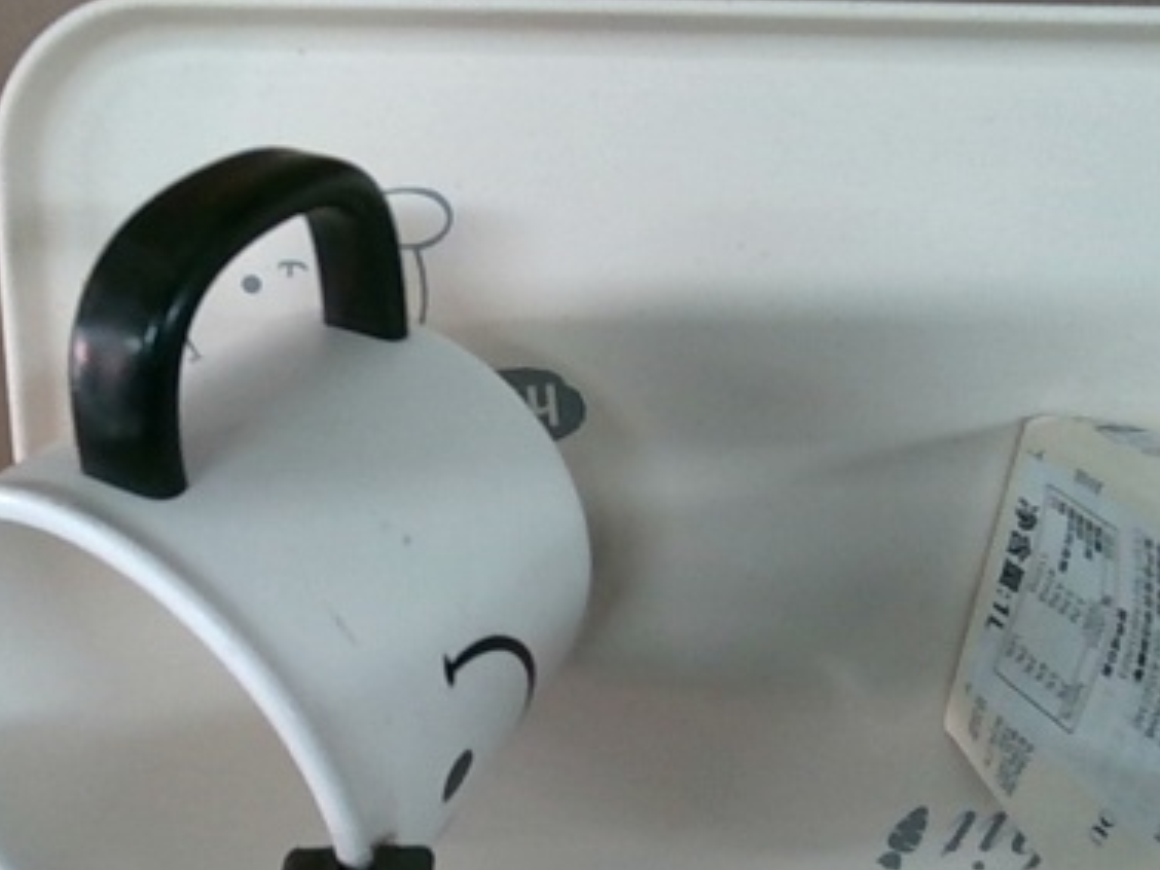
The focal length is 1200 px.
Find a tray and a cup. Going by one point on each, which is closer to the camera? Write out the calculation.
Tray: at (785, 251), depth ≈ 23.2 cm
Cup: at (168, 661), depth ≈ 20.9 cm
Compare the depths: 20.9 < 23.2
Answer: cup
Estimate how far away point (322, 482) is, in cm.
15.4
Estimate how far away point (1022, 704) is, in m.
0.225
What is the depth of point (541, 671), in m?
0.188
